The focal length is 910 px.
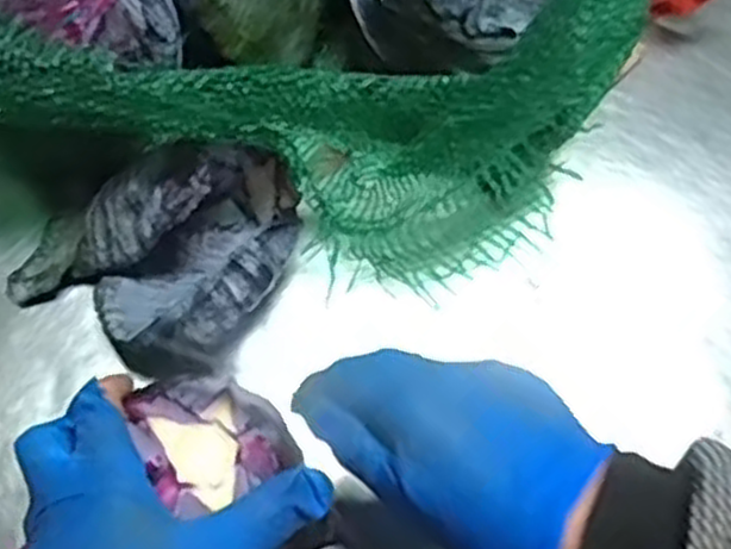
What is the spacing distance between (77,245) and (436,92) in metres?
0.217

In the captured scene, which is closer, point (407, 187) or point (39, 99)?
point (39, 99)

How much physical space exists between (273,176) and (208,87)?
0.075m

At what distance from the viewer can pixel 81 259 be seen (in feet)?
1.659

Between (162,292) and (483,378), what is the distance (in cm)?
21.7

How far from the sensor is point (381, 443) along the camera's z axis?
1.203 ft

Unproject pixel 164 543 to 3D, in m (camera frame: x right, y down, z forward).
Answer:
(-0.079, 0.106, 0.352)

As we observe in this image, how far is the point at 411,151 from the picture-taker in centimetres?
48.3

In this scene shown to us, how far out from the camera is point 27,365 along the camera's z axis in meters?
0.501

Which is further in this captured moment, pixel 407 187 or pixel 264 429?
pixel 407 187

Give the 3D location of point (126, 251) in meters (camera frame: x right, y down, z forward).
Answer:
(-0.134, -0.013, 0.501)

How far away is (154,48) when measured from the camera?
49.4 centimetres

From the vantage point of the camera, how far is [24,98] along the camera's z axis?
1.439 feet

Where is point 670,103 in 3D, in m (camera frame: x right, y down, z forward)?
(0.190, -0.108, 0.599)

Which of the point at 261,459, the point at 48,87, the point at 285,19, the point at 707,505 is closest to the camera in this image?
the point at 707,505

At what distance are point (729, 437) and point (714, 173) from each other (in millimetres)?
160

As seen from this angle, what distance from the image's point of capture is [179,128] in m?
0.460

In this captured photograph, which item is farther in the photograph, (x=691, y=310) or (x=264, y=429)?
(x=691, y=310)

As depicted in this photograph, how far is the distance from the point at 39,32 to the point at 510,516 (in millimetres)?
326

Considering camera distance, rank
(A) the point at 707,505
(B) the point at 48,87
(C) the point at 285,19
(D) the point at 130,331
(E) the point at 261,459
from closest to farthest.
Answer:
1. (A) the point at 707,505
2. (E) the point at 261,459
3. (B) the point at 48,87
4. (D) the point at 130,331
5. (C) the point at 285,19

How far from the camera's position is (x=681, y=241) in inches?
22.54

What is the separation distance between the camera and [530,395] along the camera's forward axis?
383 millimetres

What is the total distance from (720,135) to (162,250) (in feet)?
1.153
